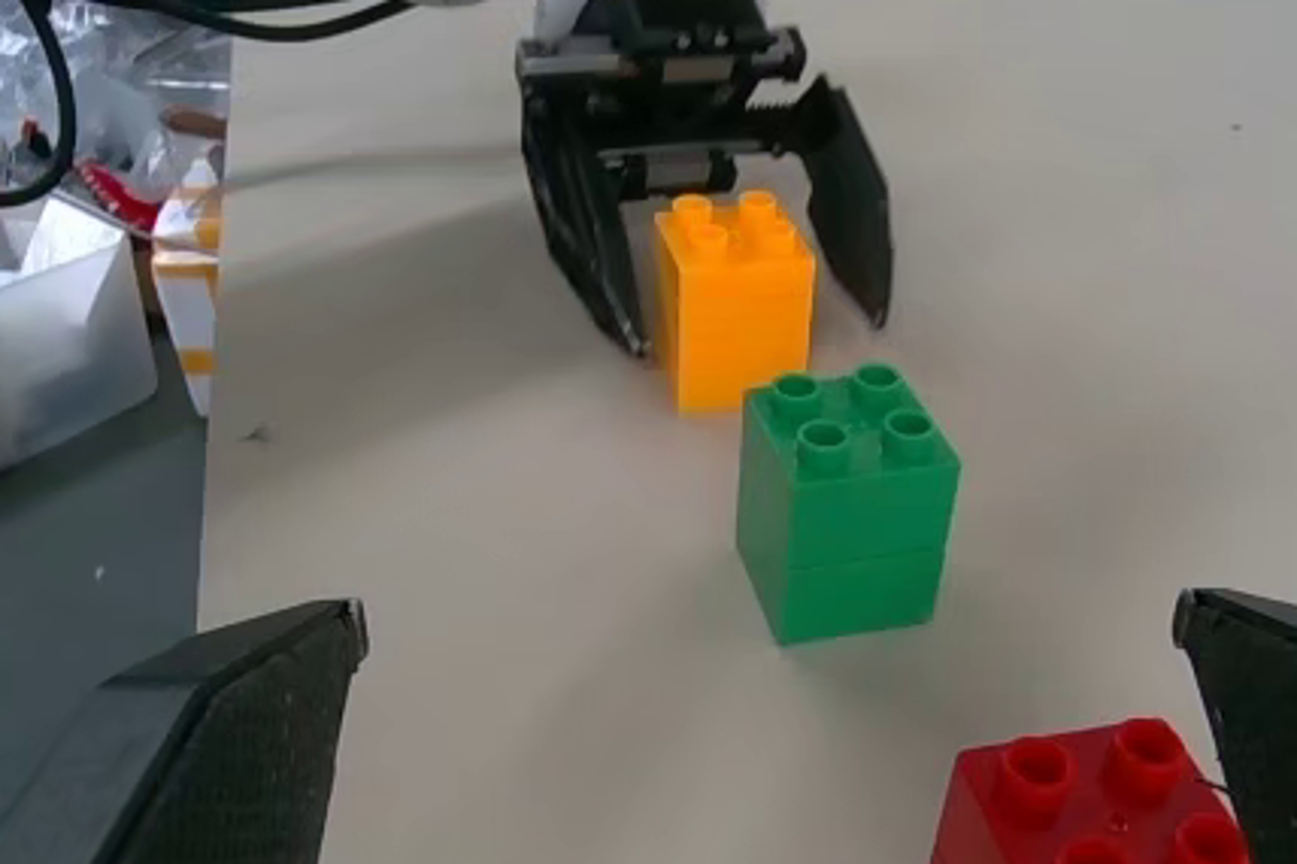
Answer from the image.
How much is the width of the orange-yellow cube located at 734,265 in mm? No need to be exact. Answer in JSON.
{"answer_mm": 34}
Tell me the distance from the viewpoint to the orange-yellow cube located at 734,265. I need it in mm. No need to be exact. Answer in JSON.
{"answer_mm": 263}
